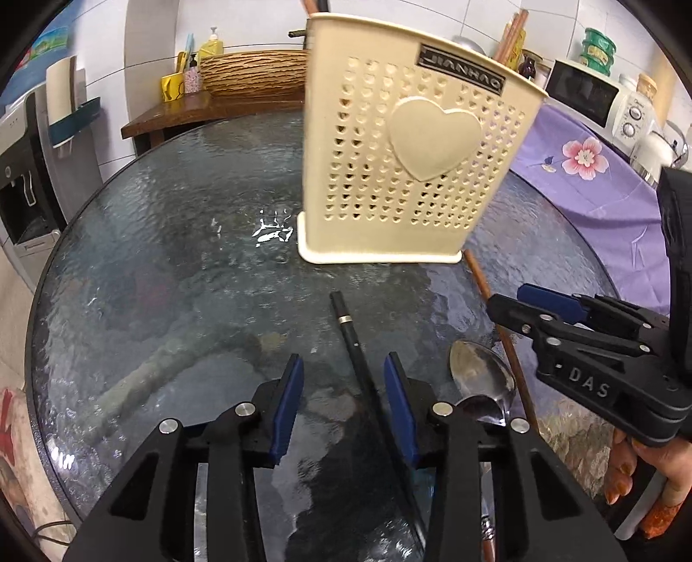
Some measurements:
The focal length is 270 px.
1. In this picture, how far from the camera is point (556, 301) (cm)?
13.8
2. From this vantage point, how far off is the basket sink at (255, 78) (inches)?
19.1
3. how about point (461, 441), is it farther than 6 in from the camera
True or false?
False.
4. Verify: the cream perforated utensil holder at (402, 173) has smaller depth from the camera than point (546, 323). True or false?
False.
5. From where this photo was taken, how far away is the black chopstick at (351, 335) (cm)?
15.2
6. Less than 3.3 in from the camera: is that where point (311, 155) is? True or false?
False.
